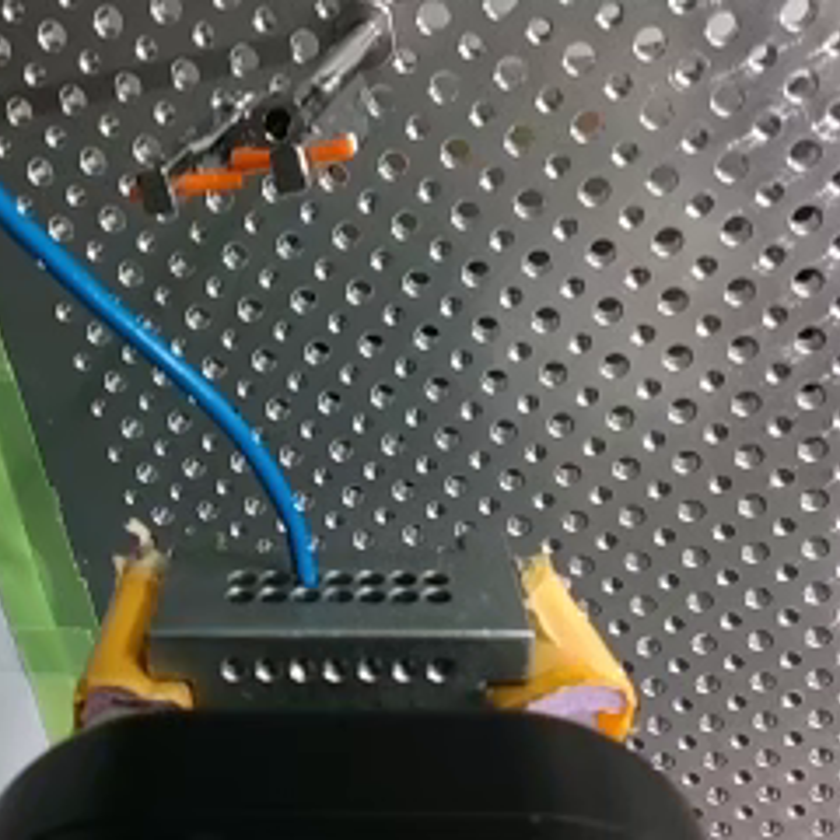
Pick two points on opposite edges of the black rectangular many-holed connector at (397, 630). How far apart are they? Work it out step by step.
True span ≈ 4.1 cm
Endpoints: (152, 630), (530, 630)
Apparent span = 530 - 152 = 378 px
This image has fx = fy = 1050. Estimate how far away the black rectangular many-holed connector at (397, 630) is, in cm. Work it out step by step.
Depth = focal length × true span / apparent span = 1050 × 4.1 / 378 = 11.4 cm
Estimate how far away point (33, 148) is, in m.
0.358
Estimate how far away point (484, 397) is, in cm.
37.1
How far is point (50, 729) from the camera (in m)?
0.499
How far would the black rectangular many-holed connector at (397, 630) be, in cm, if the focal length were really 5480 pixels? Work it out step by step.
Depth = focal length × true span / apparent span = 5480 × 4.1 / 378 = 59.4 cm
